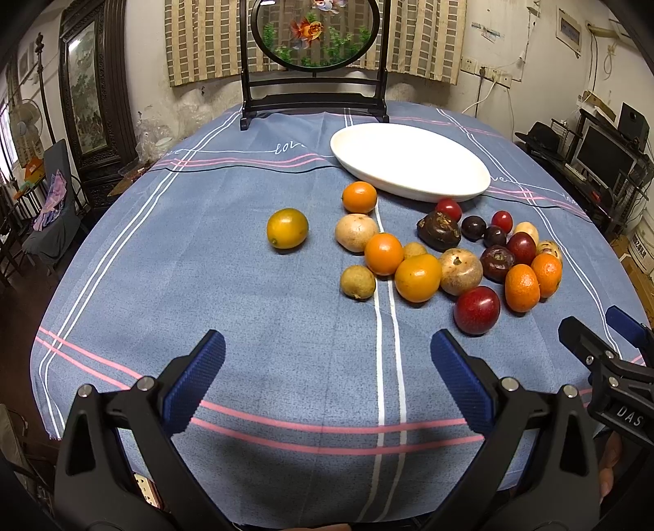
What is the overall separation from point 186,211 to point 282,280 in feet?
0.578

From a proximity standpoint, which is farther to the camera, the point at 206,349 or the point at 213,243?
the point at 213,243

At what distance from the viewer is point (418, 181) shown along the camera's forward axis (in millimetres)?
333

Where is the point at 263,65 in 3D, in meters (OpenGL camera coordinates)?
(-0.281, 0.866, -0.852)

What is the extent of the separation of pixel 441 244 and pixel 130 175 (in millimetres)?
1403

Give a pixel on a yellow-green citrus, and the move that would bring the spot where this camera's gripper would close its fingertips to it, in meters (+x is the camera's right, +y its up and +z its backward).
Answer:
(287, 228), offset (-0.035, 0.062, -0.091)

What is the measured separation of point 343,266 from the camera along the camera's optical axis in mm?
227

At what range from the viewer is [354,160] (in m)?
0.359

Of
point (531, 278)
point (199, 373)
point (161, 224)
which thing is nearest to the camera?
point (199, 373)

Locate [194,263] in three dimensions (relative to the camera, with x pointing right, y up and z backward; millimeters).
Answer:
(-131, -4, -224)

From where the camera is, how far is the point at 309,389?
14.5cm

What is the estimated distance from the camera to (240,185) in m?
0.317

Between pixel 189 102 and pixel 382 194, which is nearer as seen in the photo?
pixel 382 194

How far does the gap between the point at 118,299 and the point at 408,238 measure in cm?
31.1

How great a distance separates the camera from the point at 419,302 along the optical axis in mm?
189

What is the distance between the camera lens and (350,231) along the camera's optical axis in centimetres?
22.8

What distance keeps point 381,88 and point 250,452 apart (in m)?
0.699

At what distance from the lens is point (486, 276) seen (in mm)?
218
